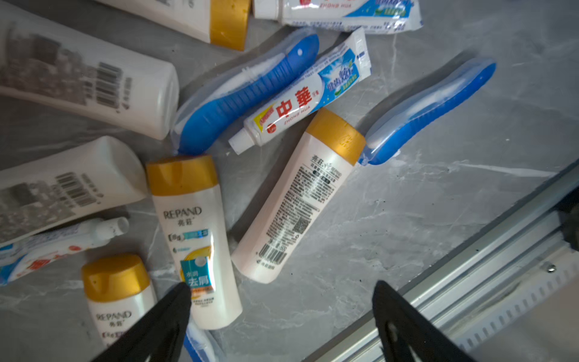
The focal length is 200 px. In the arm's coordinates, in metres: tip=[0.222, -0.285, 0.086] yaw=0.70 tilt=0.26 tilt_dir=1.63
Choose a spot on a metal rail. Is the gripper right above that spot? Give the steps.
Metal rail: at (469, 282)
Where the gripper would land: (272, 239)
Offset right in the image: about 0.215 m
Offset up in the image: about -0.087 m
Image right, in the arm's axes = (cos(yaw), sin(yaw)) = (cos(0.70), sin(0.70)) = (0.765, 0.644)
Image up, in the arm's axes = (-sin(yaw), cos(yaw)) = (-0.644, 0.765)
Move = offset right * image right + offset up * image up = 0.215 * (0.765, 0.644) + (-0.087) * (-0.644, 0.765) = (0.221, 0.072) m
Target = tip + move = (0.222, -0.285) + (0.221, 0.072) = (0.443, -0.213) m
Distance to move = sqrt(0.221^2 + 0.072^2) = 0.232 m
Lined up (within 0.02 m)? 0.232 >= 0.02, so no
